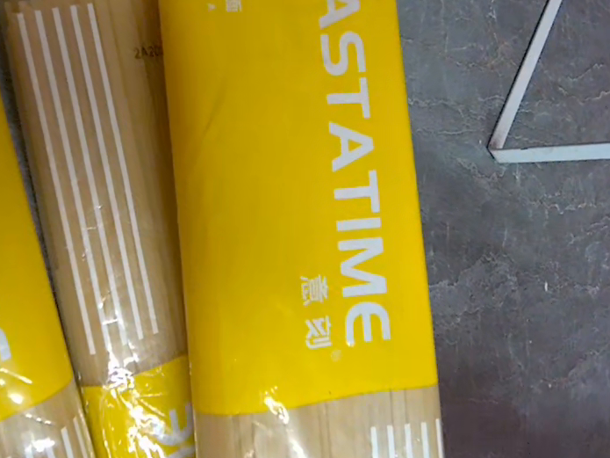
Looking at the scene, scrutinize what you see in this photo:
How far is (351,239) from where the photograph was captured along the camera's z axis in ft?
0.660

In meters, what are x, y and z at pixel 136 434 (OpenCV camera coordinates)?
(-0.060, 0.066, 0.210)

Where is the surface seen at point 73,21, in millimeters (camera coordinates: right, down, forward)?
(-77, -64, 184)

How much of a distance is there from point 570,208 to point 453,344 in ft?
0.548

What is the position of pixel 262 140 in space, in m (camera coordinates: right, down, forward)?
(-0.015, -0.028, 0.192)

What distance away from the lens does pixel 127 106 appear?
0.645ft

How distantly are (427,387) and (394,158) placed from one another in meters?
0.073

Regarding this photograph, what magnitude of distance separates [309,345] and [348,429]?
29 millimetres

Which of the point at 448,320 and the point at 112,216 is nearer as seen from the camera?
the point at 112,216

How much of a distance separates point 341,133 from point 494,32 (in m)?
0.241

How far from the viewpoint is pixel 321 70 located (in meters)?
0.197

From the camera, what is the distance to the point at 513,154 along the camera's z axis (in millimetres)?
376

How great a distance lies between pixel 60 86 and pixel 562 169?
0.382m

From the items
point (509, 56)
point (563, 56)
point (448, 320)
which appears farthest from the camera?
point (563, 56)

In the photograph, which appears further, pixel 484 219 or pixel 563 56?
pixel 563 56

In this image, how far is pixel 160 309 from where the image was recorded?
0.210 metres

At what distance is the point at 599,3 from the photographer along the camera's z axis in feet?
1.633

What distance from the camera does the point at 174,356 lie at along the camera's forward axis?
0.703 feet

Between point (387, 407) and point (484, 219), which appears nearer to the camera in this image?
point (387, 407)

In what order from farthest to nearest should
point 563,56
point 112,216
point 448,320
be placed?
1. point 563,56
2. point 448,320
3. point 112,216

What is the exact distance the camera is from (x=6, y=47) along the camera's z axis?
18.4cm

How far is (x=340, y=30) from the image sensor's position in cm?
20.0

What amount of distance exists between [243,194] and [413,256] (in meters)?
0.063
